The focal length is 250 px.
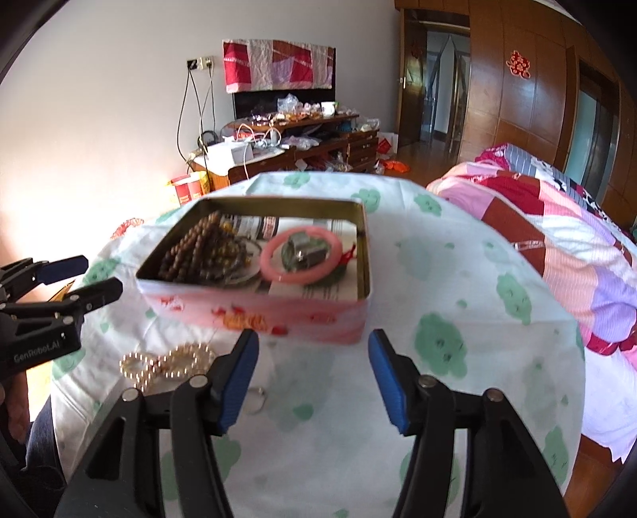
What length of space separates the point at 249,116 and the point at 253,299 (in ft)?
5.121

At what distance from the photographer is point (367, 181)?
0.378 metres

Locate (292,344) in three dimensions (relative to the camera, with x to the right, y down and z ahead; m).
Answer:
(-0.014, 0.055, 0.181)

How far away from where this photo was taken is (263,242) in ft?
0.899

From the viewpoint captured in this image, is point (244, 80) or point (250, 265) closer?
point (250, 265)

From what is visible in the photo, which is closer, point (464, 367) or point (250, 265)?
point (464, 367)

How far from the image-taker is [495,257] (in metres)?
0.238

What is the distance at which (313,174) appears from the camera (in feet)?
1.295

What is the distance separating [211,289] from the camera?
0.156 meters

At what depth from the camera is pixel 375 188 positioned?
1.187ft

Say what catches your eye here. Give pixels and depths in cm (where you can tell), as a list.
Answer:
- pearl bracelets [167, 365]
- open pink tin [255, 307]: 16.2 cm
- patchwork quilt [557, 223]
- silver ring [257, 401]
- pink bangle [301, 259]
- cluttered wooden cabinet [319, 148]: 142.6 cm

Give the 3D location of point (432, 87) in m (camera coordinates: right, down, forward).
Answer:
(2.039, -3.077, 2.838)

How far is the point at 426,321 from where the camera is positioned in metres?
0.190

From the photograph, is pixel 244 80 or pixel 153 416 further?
pixel 244 80

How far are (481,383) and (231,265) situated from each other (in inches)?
9.37

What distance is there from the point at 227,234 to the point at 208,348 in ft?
0.374

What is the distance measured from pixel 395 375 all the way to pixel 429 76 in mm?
4433

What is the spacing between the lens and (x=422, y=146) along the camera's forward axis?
312.1 centimetres
